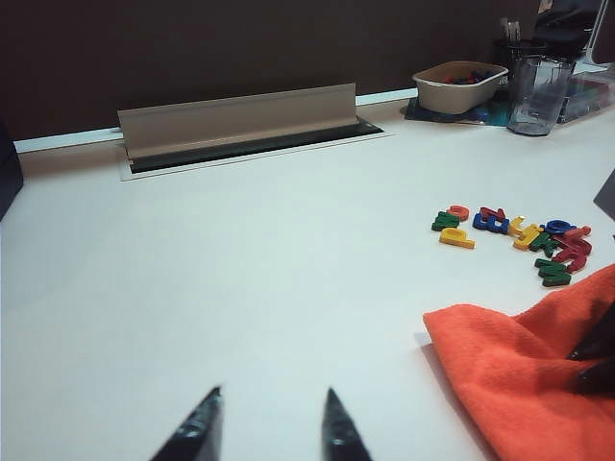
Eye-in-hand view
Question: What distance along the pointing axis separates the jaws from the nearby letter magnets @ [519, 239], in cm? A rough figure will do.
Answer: 30

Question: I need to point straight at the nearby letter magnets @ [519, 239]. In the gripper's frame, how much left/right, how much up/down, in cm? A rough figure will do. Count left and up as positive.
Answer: (-20, -13)

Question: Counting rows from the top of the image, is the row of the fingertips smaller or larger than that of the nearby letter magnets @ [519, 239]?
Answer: larger

